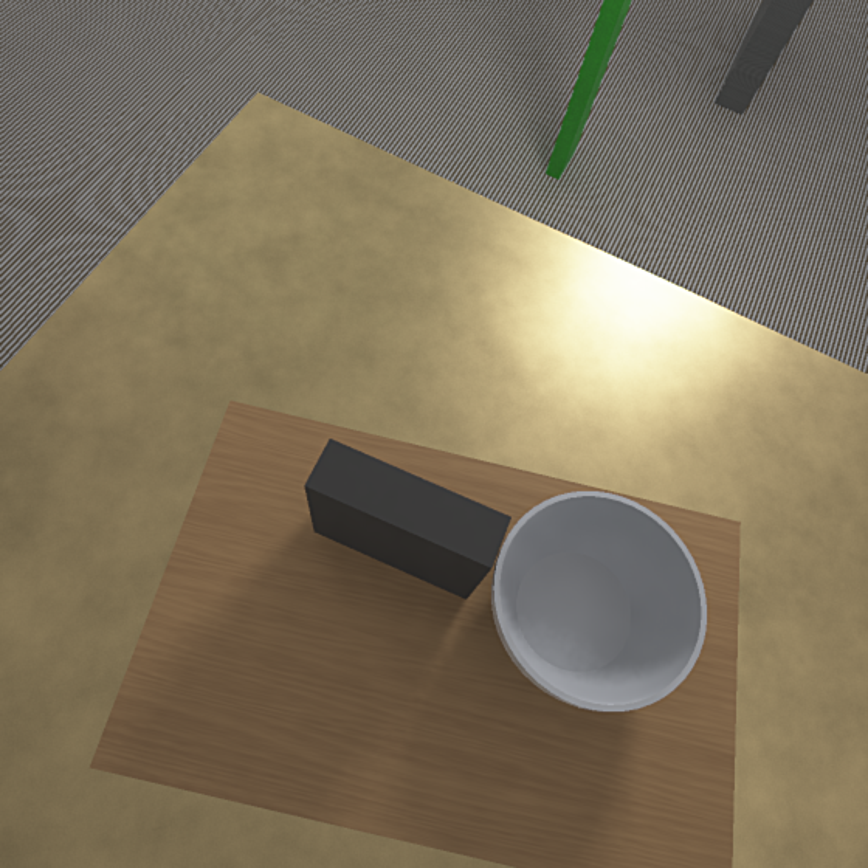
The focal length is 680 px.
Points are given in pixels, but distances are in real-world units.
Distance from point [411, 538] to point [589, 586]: 15.9 centimetres
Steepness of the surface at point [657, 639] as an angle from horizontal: 62 deg
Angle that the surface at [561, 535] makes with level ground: 57 deg
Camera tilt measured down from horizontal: 66 deg
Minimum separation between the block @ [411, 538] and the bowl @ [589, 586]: 0.4 centimetres
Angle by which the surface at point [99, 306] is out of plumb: 90 deg
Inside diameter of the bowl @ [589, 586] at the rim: 13.1 centimetres
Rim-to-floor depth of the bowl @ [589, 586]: 6.0 centimetres
